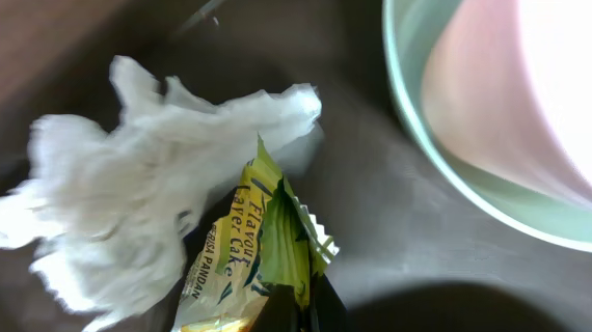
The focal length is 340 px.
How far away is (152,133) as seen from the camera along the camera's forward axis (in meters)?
0.110

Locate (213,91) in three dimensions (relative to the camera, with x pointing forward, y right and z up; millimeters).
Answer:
(136, -33, 30)

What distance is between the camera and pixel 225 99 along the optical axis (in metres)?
0.136

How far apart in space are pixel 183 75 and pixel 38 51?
0.062 m

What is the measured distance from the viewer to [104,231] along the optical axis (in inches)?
4.45

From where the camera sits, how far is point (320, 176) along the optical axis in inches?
5.30

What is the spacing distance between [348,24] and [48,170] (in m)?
0.118

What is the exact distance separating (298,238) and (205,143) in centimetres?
4.6

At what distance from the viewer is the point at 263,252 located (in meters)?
0.097

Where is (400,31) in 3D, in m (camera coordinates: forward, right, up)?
(0.132, 0.041, 0.053)

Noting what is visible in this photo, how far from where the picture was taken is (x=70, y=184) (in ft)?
0.350

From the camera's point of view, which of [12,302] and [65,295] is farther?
[12,302]

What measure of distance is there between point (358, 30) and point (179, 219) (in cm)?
9.9

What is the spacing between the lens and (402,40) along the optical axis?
0.433 feet

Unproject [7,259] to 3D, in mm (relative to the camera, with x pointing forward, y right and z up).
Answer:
(140, -120, -39)

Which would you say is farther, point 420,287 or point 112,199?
point 420,287

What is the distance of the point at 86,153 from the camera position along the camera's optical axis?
0.107 meters

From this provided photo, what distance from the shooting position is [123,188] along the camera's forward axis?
11.1cm

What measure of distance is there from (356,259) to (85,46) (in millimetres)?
141

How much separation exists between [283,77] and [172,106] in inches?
1.77

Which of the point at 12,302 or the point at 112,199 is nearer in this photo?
the point at 112,199
